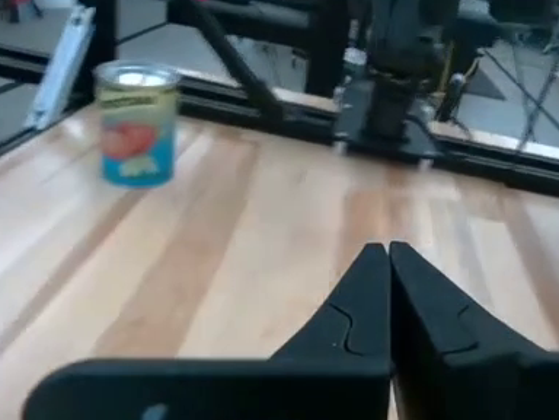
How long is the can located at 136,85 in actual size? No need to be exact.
112 millimetres

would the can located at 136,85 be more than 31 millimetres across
Yes

